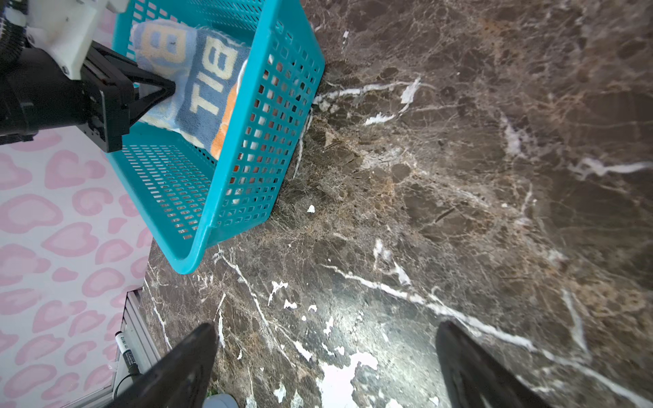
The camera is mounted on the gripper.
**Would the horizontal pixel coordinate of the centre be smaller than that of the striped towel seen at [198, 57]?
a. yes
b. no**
b

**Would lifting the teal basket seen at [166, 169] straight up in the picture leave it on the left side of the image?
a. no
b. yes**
b

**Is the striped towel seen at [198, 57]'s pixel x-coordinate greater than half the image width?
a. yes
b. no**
b

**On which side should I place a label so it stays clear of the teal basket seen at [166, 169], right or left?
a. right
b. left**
a

